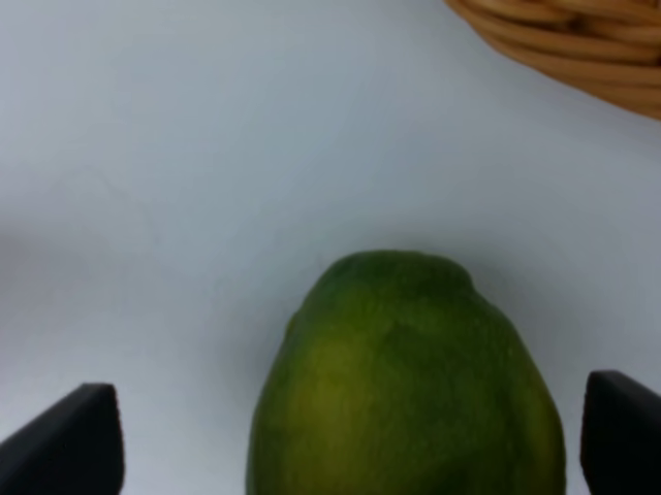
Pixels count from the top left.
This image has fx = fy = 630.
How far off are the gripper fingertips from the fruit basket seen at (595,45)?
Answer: 8.3 centimetres.
